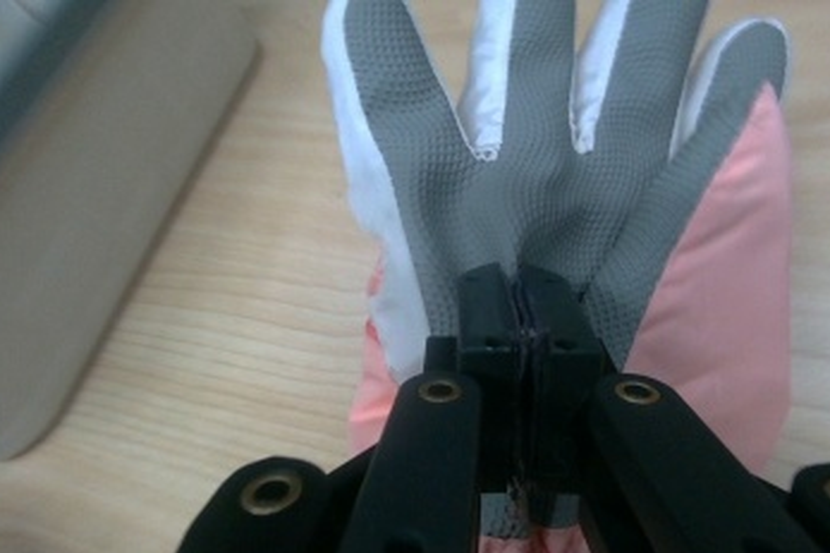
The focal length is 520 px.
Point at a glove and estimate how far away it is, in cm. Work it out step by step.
Position in the image: (599, 173)
Opposite edges: (376, 235), (788, 235)
Size in pixels = 788 - 376 = 412 px
Physical size ≈ 10.0 cm
Depth = focal length × physical size / size in pixels = 520 × 10.0 / 412 = 12.6 cm
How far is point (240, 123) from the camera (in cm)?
27.0
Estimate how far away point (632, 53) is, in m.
0.13
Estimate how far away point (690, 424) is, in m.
0.07
